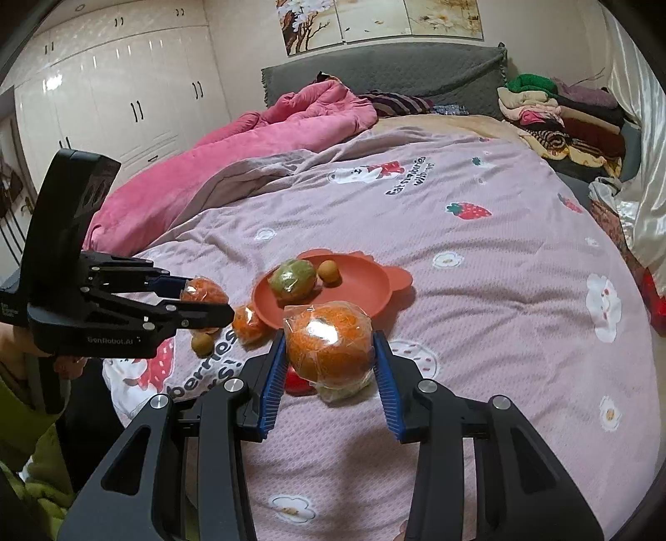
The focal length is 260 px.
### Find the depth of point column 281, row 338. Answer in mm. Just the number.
108

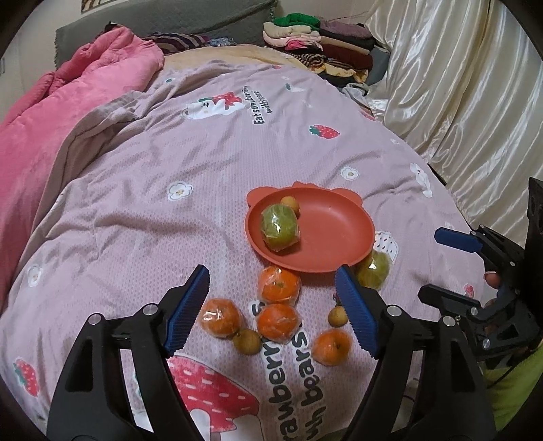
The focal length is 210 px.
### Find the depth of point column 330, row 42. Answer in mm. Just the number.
1188

